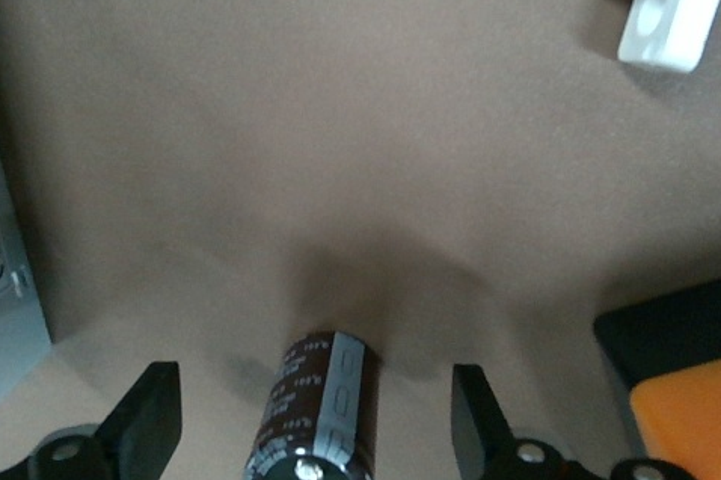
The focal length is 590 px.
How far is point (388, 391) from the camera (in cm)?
17.2
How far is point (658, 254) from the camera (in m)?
0.153
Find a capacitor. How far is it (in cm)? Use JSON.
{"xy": [311, 429], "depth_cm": 12.7}
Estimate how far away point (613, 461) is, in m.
0.173
